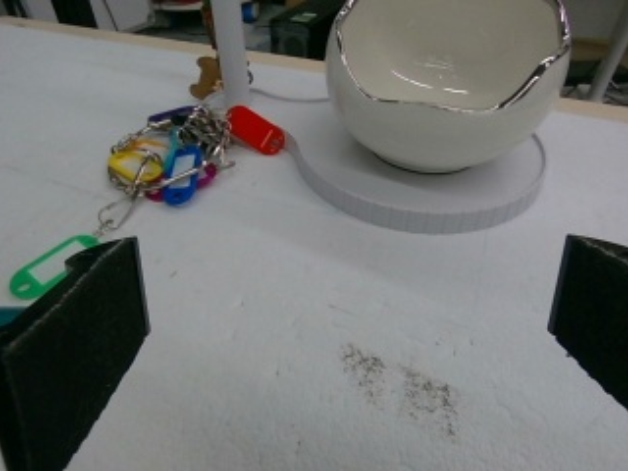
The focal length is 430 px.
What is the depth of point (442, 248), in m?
0.236
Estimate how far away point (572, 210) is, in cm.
25.8
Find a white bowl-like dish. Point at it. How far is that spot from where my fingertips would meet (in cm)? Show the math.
Where the fingertips would meet: pixel (335, 260), depth ≈ 11.2 cm
White bowl-like dish: pixel (448, 67), depth ≈ 29.1 cm
Forward = object depth − fingertip depth = 29.1 − 11.2 = 17.9 cm
Right of the fingertips ≈ 9.1 cm
Down from the fingertips ≈ -12.1 cm
Distance = √(forward² + right² + down²) = √(17.9² + 9.1² + (-12.1)²) = 23.4 cm
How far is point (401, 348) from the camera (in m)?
0.189
